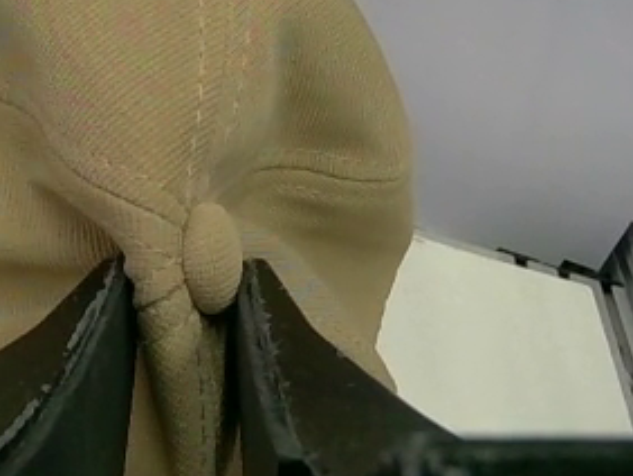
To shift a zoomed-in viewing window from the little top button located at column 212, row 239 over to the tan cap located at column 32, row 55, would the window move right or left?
left
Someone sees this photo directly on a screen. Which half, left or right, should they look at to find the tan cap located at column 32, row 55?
left
